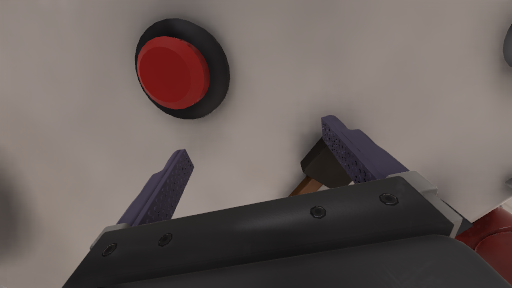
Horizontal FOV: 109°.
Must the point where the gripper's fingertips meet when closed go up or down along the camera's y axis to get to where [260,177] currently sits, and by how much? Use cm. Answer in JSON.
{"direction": "down", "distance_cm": 3.7}

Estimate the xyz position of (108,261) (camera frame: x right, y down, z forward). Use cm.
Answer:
(-4.7, 3.8, 6.0)

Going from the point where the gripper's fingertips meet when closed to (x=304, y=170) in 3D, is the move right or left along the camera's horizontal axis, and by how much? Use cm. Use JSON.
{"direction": "right", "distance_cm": 4.8}

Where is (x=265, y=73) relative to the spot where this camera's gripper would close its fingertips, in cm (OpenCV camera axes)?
(1.0, -6.1, 0.9)

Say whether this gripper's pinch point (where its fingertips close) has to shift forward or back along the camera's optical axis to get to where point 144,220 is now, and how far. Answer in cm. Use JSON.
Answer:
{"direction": "back", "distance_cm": 5.9}

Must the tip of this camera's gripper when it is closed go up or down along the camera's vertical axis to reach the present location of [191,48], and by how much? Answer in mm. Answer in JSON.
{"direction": "up", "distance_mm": 69}

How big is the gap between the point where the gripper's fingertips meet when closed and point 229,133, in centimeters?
4.3

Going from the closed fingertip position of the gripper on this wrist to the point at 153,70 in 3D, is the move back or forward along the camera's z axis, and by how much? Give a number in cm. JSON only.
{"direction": "back", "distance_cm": 2.0}

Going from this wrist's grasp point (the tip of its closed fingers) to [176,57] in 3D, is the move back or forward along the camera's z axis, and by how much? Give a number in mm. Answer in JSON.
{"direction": "back", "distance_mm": 25}

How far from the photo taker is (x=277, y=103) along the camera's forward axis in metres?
0.171

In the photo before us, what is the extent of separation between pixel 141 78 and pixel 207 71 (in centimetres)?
4.8

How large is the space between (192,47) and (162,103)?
49 mm

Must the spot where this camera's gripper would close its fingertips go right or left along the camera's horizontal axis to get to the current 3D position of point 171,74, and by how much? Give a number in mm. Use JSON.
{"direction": "left", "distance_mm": 59}

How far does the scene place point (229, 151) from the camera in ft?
0.640

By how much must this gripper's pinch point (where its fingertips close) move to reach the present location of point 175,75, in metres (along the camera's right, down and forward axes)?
(-0.056, -0.049, -0.020)

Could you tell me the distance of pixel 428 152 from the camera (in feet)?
0.586

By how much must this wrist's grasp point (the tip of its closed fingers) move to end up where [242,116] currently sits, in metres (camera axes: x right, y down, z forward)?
(-0.011, -0.026, 0.026)

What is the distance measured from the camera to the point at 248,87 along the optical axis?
167 mm

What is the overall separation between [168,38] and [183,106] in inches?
1.88

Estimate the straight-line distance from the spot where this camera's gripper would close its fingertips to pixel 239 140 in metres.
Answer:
0.039
